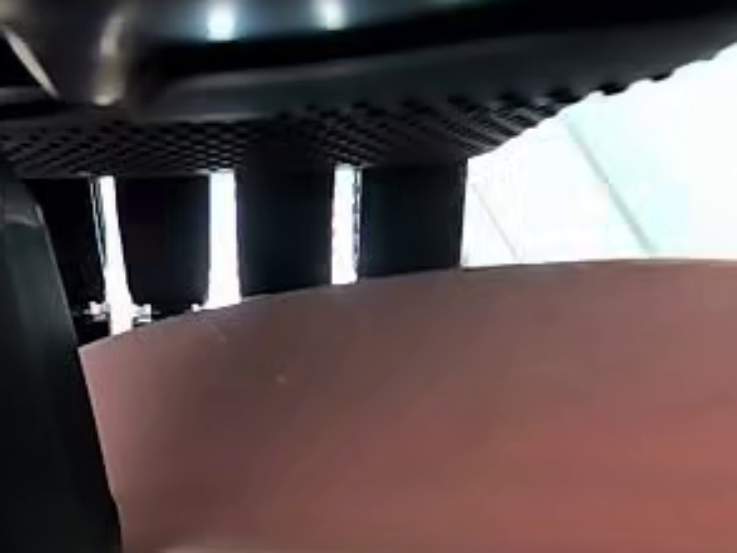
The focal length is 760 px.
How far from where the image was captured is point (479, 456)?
81 mm

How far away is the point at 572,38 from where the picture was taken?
0.208 ft

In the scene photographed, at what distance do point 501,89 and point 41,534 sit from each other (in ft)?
0.172

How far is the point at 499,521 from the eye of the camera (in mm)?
81

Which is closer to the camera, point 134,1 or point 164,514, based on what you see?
point 134,1

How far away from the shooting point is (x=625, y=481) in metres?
0.083

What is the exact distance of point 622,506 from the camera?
83 millimetres

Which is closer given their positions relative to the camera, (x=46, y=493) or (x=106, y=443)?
(x=46, y=493)

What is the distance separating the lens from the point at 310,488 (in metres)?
0.080

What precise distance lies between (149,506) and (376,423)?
0.090 feet

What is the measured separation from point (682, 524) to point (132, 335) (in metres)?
0.063

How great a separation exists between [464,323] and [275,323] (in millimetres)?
20

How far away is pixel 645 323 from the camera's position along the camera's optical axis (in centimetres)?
8.4

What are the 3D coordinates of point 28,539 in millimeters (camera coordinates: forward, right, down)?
(54, -26, 20)

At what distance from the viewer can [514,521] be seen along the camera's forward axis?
0.267 ft

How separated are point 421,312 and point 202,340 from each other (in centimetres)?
2.4

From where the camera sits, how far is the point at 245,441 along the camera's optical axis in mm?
81

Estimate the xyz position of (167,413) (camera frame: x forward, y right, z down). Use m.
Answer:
(0.082, -0.022, 0.015)

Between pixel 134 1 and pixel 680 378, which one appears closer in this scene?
pixel 134 1

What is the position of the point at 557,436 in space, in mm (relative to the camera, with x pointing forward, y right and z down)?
(81, 19, 17)
